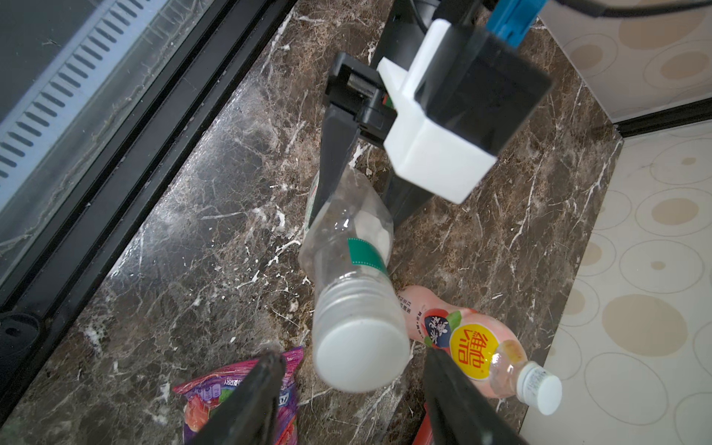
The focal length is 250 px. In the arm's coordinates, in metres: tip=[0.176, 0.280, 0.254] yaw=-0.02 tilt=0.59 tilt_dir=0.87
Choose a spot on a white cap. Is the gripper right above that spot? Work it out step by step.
White cap: pixel (362, 358)
Going straight down, the gripper lands at: (355, 361)
Error right in the image: about 0.003 m
Error up in the image: about 0.000 m
Image right, in the arm's axes = (cos(yaw), sin(yaw)) = (cos(-0.02), sin(-0.02)) = (1.000, -0.020)
Image up, in the arm's axes = (-sin(yaw), cos(yaw)) = (0.020, 1.000)
Move = error right * image right + error up * image up = 0.003 * (1.000, -0.020) + 0.000 * (0.020, 1.000) = (0.003, 0.000) m
Target = tip + move = (0.176, 0.280) + (0.003, 0.000) = (0.179, 0.280) m
Length of the move = sqrt(0.003^2 + 0.000^2) = 0.003 m
Lined up (within 0.02 m)? 0.003 < 0.02, so yes
